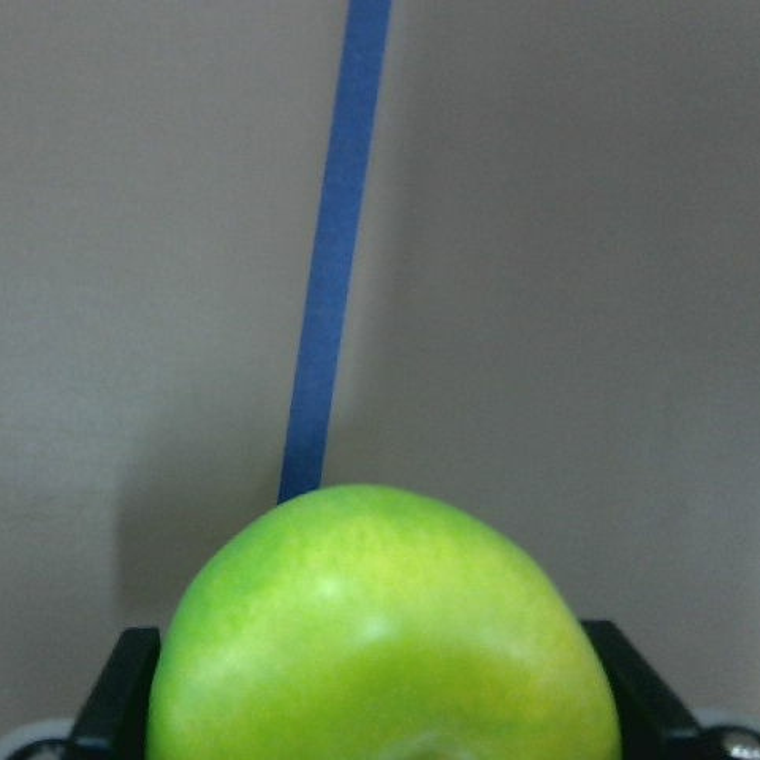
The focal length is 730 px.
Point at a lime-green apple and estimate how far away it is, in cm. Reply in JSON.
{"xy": [368, 624], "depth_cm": 11.9}
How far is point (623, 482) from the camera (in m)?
0.19
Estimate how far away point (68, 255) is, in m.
0.17
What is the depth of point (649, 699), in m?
0.12
